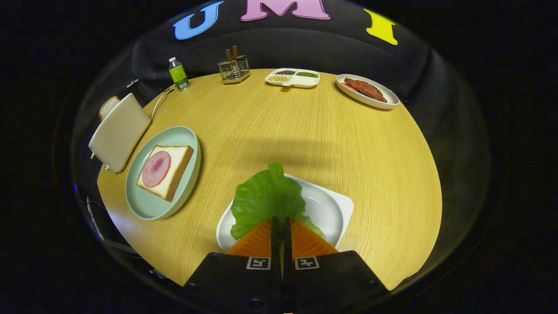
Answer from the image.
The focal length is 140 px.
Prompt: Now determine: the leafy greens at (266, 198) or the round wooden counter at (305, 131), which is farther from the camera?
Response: The round wooden counter

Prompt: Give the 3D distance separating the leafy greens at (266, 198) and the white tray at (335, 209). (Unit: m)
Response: About 0.087 m

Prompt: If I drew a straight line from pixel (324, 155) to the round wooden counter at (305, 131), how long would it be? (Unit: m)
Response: About 0.066 m

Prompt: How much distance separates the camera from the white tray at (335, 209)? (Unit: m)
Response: About 0.160 m

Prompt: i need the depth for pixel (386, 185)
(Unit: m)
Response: About 0.180 m

